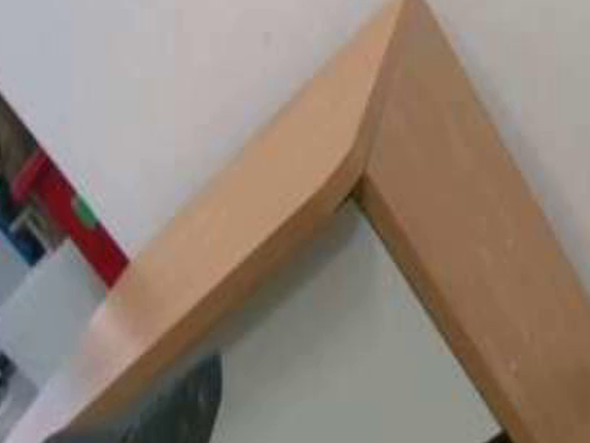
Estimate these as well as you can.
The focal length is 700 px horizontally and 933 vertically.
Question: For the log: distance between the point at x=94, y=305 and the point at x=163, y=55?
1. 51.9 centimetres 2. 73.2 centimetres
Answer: 1.

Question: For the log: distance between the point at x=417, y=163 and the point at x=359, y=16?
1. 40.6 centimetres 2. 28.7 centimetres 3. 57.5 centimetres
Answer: 2.

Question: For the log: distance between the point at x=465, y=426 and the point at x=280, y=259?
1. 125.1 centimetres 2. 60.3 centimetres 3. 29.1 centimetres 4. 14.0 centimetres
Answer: 4.

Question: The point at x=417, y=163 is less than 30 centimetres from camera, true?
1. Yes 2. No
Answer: 2.

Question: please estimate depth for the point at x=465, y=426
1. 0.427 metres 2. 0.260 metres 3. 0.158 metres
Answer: 1.

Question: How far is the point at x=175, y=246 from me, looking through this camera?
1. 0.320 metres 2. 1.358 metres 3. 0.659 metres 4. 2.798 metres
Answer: 3.

